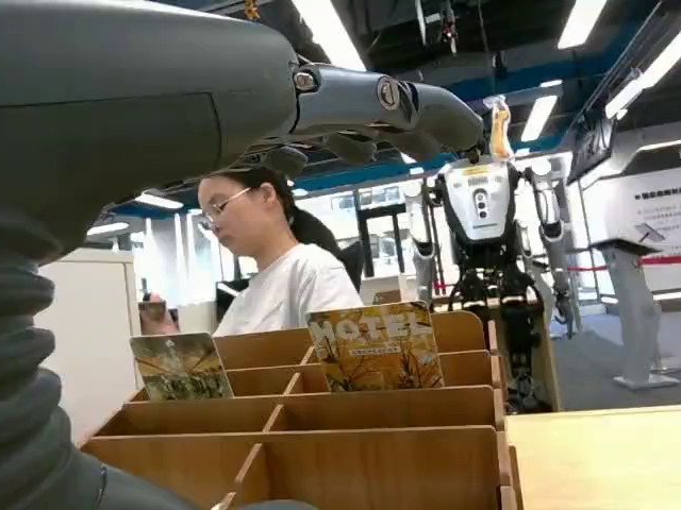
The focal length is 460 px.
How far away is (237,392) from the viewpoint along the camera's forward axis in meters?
0.247

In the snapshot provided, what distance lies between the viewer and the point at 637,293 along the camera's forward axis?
2.064 metres

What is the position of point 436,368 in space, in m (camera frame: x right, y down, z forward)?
(0.040, 0.047, 0.189)

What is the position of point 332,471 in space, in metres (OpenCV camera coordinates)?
(-0.003, 0.086, 0.183)

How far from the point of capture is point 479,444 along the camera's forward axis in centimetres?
16.4

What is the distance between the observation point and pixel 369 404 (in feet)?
0.653

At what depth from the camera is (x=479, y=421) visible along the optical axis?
0.186 m

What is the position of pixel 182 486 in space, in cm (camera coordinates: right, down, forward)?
(-7.0, 10.3, 20.7)

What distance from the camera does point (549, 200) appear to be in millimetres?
1500

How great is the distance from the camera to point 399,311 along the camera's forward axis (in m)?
0.180

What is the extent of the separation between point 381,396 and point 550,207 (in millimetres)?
1494

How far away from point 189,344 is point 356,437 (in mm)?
92

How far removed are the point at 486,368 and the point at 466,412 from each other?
0.092ft

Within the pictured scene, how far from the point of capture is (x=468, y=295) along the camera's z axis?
1658mm

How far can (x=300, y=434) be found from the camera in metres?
0.186
